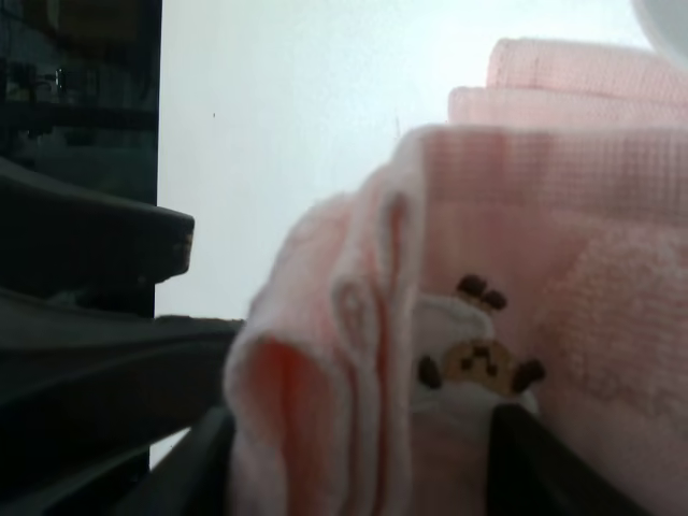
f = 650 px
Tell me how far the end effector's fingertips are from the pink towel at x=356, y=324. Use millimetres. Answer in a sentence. The straight-line distance between the gripper tips and the pink towel at x=356, y=324 is 28 millimetres.
